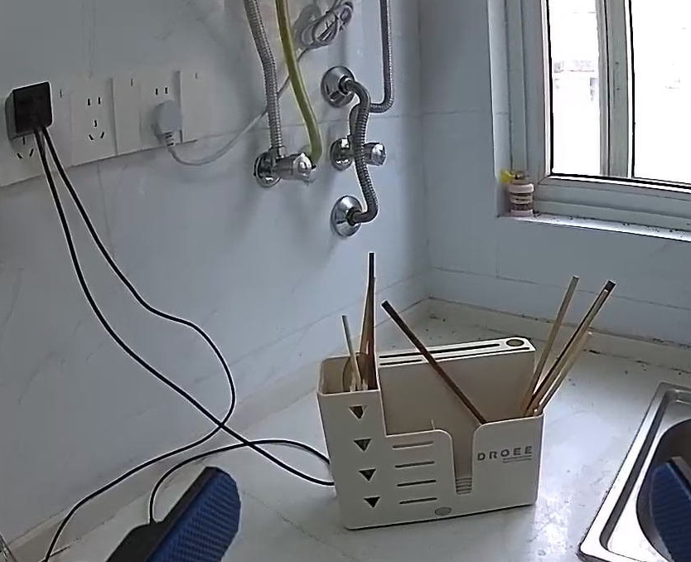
Depth reading at pixel [598, 141]?
about 802 mm
Tell me how far into the scene pixel [445, 262] sits, measured from the camera.
about 979 mm
closest to cam between pixel [239, 333] and pixel [26, 390]?
pixel [26, 390]
From the camera's point of view, is pixel [123, 78] more than 700 mm away? Write 1 for yes and 0 for no.
0
